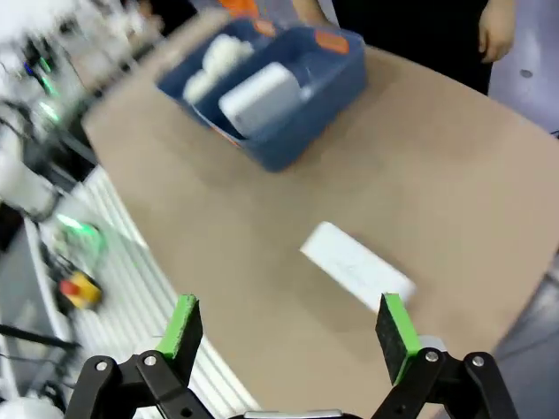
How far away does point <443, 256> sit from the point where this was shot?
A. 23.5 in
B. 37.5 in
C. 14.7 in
C.
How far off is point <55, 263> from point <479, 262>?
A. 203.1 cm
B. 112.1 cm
B.
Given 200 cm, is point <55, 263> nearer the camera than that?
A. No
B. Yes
B.
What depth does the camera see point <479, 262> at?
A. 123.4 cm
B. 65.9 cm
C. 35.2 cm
C.
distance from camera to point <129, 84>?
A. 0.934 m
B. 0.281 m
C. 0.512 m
A.
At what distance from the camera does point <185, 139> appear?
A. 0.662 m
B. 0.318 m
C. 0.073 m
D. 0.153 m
A.
